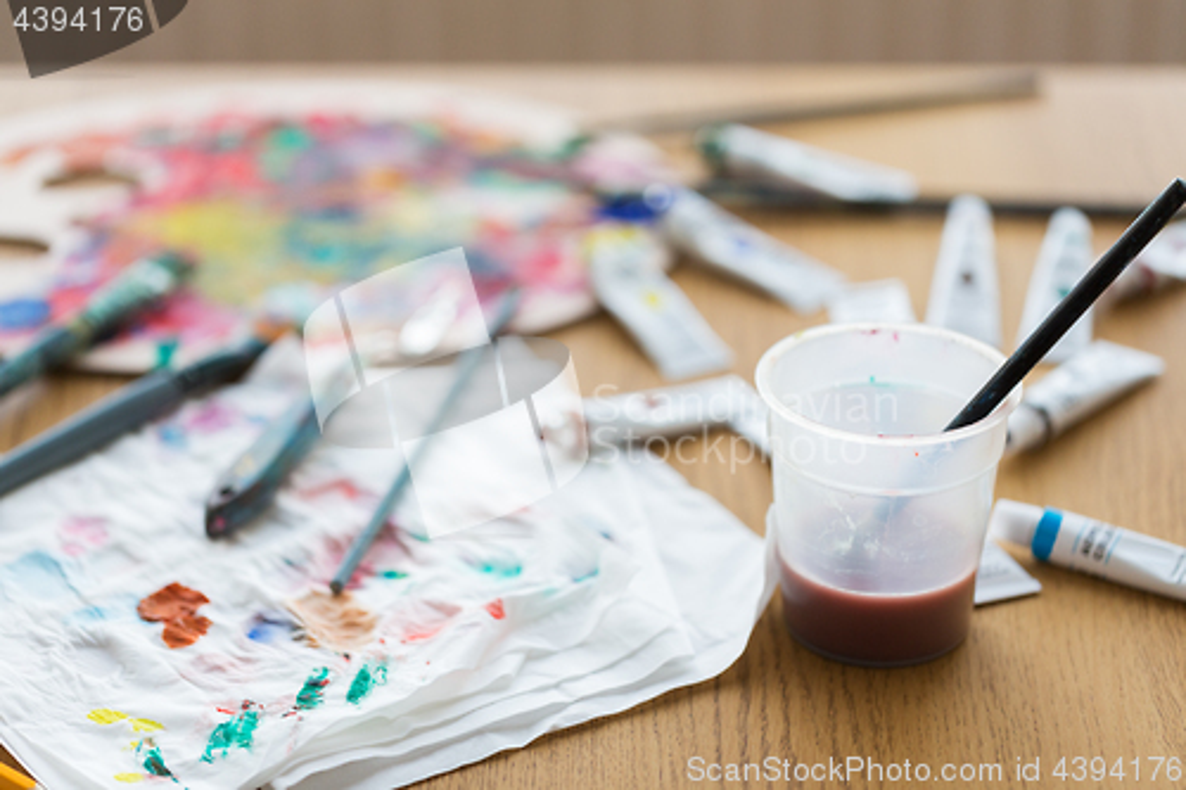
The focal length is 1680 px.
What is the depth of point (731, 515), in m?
0.54
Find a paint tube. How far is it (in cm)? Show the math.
Location: (802, 167)
Edge pixels: (698, 141), (916, 193)
Apparent span = √((916 - 698)² + (193 - 141)²) = 224 px
Real span ≈ 10.4 cm
Depth = focal length · real span / apparent span = 1680 · 10.4 / 224 = 78.0 cm
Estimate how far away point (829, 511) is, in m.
0.47
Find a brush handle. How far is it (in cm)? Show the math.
Location: (262, 470)
Edge pixels: (207, 534), (314, 406)
Apparent span = √((314 - 207)² + (534 - 406)²) = 167 px
Real span ≈ 5.4 cm
Depth = focal length · real span / apparent span = 1680 · 5.4 / 167 = 54.3 cm
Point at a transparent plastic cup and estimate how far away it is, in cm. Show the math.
Location: (881, 487)
Edge pixels: (878, 326), (881, 665)
Apparent span = √((881 - 878)² + (665 - 326)²) = 339 px
Real span ≈ 9.5 cm
Depth = focal length · real span / apparent span = 1680 · 9.5 / 339 = 47.1 cm
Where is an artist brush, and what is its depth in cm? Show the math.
Location: (895, 207)
Edge pixels: (696, 188), (1142, 207)
Apparent span = √((1142 - 696)² + (207 - 188)²) = 446 px
Real span ≈ 20.1 cm
Depth = focal length · real span / apparent span = 1680 · 20.1 / 446 = 75.7 cm
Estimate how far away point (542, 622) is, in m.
0.49
